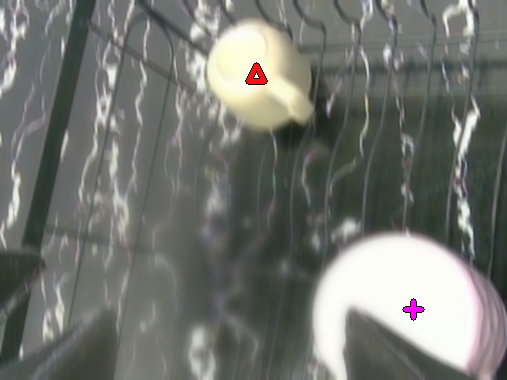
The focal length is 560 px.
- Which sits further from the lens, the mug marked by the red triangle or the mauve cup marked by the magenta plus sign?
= mug
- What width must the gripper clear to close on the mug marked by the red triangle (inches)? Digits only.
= 2.4
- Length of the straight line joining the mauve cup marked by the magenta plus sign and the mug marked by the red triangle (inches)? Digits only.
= 7.5
